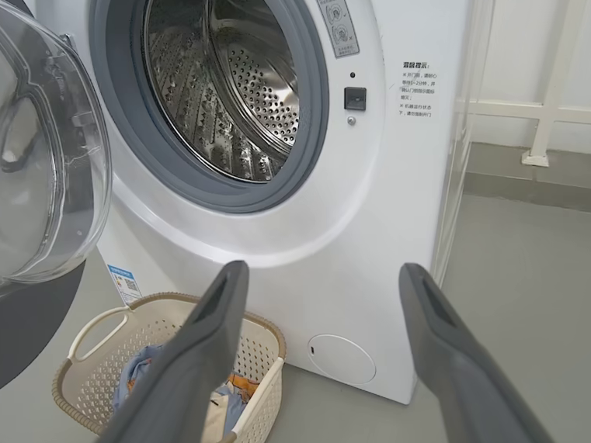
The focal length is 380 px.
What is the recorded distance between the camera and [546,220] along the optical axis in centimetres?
93.9

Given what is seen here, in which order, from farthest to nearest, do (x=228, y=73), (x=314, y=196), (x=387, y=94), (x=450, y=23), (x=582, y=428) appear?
(x=228, y=73), (x=582, y=428), (x=314, y=196), (x=387, y=94), (x=450, y=23)

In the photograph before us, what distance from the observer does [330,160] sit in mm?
402

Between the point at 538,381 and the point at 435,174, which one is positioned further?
the point at 538,381

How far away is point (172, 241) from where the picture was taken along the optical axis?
1.874ft

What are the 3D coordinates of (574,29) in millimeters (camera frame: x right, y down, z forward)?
(636, -438, 826)

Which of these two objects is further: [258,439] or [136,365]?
[136,365]

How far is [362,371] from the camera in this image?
53.5cm

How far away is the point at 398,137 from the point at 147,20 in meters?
0.371

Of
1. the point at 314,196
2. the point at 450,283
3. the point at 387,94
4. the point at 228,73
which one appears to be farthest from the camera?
the point at 450,283

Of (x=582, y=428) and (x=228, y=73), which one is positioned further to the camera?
(x=228, y=73)

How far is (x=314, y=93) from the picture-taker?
369mm

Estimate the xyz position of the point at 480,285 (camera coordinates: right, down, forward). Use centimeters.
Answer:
(36.6, 12.8, 75.6)

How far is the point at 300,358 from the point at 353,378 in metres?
0.083

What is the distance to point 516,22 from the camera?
0.900 meters

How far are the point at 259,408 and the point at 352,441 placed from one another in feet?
0.570

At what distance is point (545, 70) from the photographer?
920 millimetres

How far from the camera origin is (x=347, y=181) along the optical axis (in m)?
0.404

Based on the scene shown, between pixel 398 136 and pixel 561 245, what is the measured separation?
731mm

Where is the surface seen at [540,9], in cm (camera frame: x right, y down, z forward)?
(58.2, -50.4, 86.4)

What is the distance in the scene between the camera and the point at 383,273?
427mm

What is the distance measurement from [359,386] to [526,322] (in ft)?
1.109

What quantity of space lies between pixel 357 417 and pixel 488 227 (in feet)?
1.964
